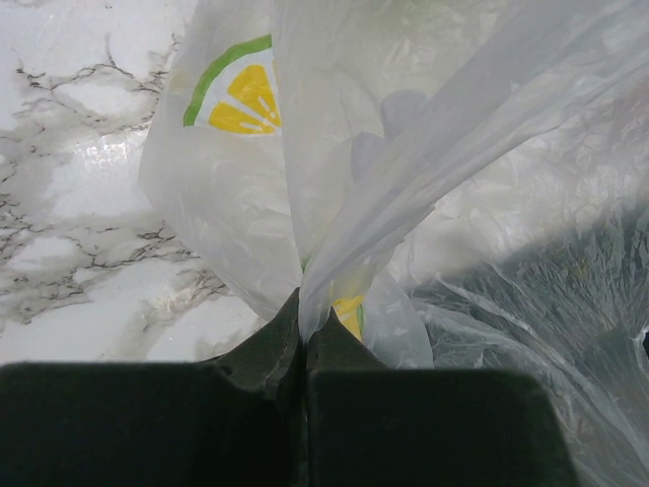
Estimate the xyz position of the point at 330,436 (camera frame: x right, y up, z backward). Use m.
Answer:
(0.000, -0.014, -0.029)

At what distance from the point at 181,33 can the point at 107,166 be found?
97mm

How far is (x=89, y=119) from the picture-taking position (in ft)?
0.821

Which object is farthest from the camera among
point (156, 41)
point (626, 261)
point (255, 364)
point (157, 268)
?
point (626, 261)

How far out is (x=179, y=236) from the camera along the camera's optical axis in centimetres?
27.1

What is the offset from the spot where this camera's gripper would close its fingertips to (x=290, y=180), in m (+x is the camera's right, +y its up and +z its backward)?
(-0.017, 0.063, -0.106)

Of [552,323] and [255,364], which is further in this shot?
[552,323]

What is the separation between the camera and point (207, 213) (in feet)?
0.851

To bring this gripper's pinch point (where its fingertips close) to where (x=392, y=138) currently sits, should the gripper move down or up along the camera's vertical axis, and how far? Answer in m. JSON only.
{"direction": "up", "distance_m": 0.089}

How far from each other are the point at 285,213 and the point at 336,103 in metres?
0.077

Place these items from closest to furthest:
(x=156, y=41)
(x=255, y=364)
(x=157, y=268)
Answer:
(x=255, y=364) < (x=156, y=41) < (x=157, y=268)

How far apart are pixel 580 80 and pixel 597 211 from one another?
10.6cm

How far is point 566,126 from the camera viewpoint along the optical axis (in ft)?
0.985

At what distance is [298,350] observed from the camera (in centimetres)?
9.1

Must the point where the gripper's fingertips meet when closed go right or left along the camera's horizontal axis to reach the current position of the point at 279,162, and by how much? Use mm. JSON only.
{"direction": "left", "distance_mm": 25}

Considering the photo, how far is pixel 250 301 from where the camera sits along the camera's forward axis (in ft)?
0.928

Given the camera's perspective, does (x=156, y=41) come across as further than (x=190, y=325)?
No

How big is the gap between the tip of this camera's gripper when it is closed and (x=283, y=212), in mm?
117

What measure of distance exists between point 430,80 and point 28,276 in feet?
0.978

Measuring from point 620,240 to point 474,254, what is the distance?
0.125m

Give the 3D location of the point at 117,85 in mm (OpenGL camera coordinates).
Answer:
(-133, 103, -249)

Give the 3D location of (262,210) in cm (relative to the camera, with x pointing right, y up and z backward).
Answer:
(-4.2, 2.4, -25.7)

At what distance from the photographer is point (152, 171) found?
25.8 centimetres

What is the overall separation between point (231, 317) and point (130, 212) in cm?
10.1

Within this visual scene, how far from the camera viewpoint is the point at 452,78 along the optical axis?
26.0cm

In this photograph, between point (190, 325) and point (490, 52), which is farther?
point (190, 325)

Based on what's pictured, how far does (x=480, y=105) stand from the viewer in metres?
0.259
